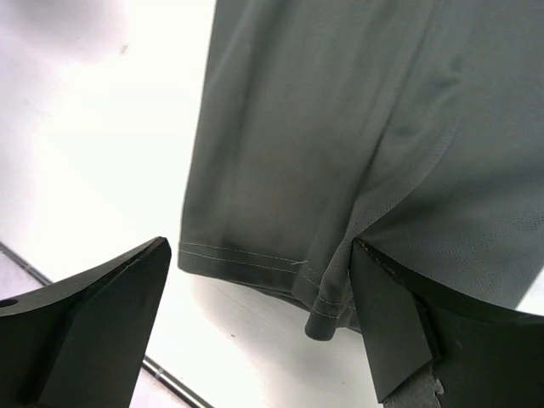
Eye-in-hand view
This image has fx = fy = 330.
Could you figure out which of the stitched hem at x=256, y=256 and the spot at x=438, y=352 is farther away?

The stitched hem at x=256, y=256

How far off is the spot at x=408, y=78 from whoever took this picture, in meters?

0.151 m

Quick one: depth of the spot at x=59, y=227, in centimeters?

26.4 cm

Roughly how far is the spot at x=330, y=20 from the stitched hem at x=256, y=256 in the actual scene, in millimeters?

131 mm

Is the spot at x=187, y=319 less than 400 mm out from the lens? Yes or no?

Yes

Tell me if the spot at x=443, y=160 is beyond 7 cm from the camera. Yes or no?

Yes

